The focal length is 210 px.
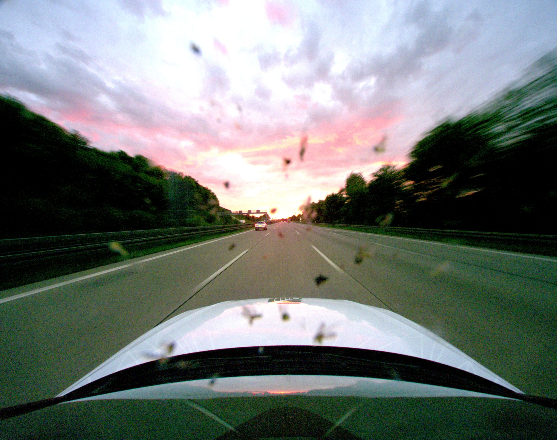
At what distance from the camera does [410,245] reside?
11957mm

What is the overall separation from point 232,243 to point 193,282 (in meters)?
9.93

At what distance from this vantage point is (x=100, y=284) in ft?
17.8

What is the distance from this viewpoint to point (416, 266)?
6.59m

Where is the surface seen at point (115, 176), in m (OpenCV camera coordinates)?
(-37.49, -9.51, 46.90)

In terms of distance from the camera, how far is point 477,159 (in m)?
13.7

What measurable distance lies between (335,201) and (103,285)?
6161cm

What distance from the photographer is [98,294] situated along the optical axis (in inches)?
182

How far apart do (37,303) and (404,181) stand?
88.4 feet

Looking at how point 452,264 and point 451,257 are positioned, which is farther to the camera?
point 451,257

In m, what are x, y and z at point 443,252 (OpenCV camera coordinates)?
(7.02, 1.45, 9.08)

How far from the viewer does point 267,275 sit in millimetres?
5994

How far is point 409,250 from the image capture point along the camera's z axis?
9994mm

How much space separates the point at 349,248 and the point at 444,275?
5.47 metres

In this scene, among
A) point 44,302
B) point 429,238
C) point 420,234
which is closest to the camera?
point 44,302

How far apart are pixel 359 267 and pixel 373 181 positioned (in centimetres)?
2650

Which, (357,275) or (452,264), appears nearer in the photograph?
(357,275)

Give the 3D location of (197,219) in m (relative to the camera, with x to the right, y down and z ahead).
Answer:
(-9.05, 0.09, 22.12)

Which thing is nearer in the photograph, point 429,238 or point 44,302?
point 44,302

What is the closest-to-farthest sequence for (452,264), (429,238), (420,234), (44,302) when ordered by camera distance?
(44,302), (452,264), (429,238), (420,234)

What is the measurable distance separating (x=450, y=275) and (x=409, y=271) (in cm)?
91

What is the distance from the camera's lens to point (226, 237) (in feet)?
67.3

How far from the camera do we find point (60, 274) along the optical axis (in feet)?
20.6
